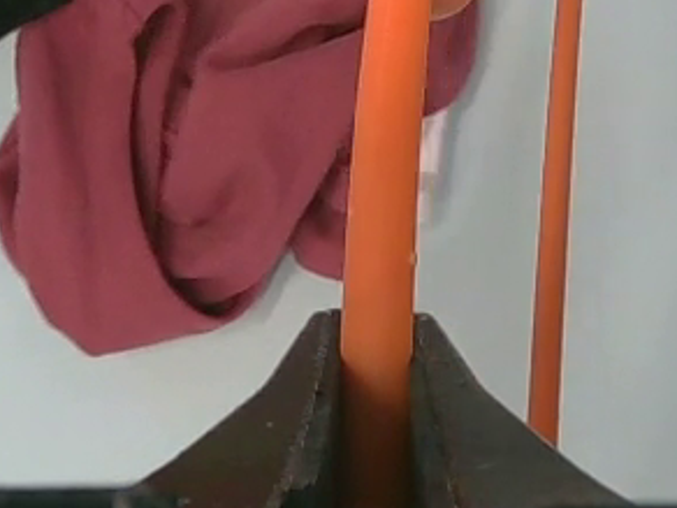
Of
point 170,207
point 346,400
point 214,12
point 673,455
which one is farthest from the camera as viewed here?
point 214,12

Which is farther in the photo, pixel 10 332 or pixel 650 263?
pixel 10 332

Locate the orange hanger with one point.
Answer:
[566,10]

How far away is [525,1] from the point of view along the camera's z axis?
1.376 ft

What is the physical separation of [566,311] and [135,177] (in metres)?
0.20

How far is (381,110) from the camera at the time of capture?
0.12 m

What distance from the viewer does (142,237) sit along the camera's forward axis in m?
0.38

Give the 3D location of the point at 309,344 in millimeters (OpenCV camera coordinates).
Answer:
(-4, 12, 126)

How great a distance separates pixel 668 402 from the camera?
14.27 inches

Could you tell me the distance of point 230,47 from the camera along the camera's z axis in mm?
370

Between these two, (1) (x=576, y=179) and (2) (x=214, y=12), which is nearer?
(1) (x=576, y=179)

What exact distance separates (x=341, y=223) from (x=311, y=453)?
1.040ft

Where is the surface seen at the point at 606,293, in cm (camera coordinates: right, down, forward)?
(11.4, 1.7, 38.0)

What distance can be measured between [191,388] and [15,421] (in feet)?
0.33

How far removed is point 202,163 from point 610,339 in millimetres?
185

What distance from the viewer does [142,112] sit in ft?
1.35

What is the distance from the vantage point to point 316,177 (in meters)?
0.38

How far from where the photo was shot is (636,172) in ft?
1.26
